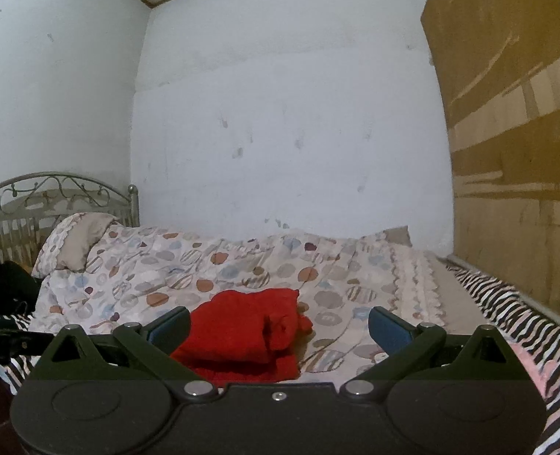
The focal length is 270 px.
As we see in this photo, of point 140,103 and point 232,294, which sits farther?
point 140,103

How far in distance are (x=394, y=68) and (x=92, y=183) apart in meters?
2.20

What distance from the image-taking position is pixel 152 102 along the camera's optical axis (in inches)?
76.95

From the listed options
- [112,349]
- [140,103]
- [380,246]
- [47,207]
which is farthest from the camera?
[140,103]

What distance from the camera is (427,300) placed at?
1.875 feet

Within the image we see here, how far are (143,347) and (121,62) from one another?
2.60 metres

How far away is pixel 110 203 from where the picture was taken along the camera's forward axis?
176.9 centimetres

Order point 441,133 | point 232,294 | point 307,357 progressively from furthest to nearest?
point 441,133 > point 232,294 > point 307,357

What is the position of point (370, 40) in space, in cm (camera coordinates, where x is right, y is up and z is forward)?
(62.3, 131.5, 152.2)

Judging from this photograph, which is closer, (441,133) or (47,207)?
(47,207)

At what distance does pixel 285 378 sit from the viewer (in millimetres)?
360

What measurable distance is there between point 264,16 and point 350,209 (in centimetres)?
163.7

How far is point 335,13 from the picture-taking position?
1.55 metres

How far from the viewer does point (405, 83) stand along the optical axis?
4.911 ft

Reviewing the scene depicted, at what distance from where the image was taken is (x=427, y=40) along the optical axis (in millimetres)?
1392

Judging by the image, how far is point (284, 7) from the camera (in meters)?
1.64

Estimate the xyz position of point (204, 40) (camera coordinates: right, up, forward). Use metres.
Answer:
(-0.608, 1.536, 1.809)

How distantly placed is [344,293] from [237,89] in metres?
1.66

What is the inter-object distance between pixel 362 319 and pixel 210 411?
0.56 meters

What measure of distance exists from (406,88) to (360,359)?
5.660ft

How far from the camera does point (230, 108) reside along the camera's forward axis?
5.894ft

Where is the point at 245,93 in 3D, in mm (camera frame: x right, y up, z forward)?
(-239, 943, 1764)

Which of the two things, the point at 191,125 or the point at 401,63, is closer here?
the point at 401,63
